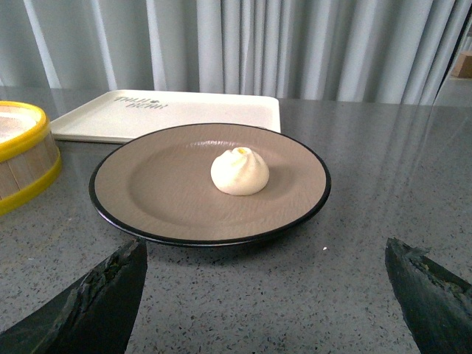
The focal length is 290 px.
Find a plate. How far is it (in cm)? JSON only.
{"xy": [153, 188], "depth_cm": 29.3}
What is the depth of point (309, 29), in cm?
63.3
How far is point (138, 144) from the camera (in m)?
0.331
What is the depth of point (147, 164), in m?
0.317
